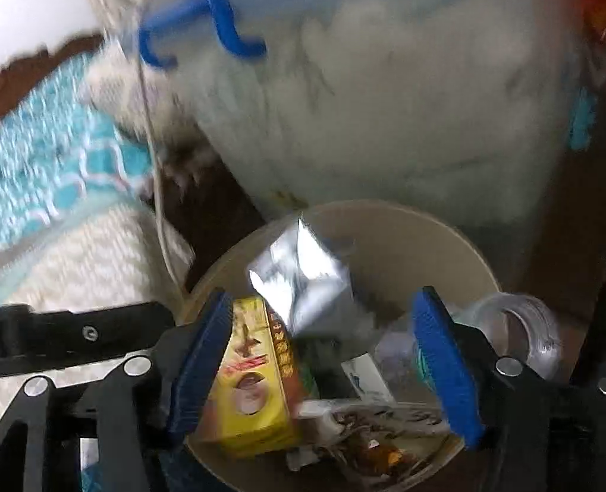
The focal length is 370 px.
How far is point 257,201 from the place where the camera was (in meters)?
0.487

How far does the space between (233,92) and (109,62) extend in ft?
1.184

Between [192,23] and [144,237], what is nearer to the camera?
[192,23]

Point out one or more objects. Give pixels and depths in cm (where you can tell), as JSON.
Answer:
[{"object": "silver foil pouch", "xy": [304, 282], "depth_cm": 20.4}, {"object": "yellow box", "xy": [257, 390], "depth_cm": 19.4}, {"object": "clear plastic bottle", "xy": [531, 329]}]

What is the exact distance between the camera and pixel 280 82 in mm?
248

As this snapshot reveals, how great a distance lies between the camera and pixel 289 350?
0.210 m

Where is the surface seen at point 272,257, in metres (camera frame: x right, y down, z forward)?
(-0.018, 0.007, 0.219)

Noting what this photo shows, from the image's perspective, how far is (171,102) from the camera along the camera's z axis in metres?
0.466

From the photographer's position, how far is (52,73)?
1636 mm

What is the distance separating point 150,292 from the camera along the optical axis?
0.308 meters

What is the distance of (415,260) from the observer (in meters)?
0.257

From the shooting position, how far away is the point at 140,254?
1.155 feet

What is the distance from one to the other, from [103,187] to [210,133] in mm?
291

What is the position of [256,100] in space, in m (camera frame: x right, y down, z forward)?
(-0.041, -0.121, 0.290)

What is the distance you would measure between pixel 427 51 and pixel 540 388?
0.545 ft

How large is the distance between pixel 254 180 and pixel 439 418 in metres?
0.347

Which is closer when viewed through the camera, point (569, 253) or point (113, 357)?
point (113, 357)

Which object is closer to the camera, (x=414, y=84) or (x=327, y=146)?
(x=414, y=84)
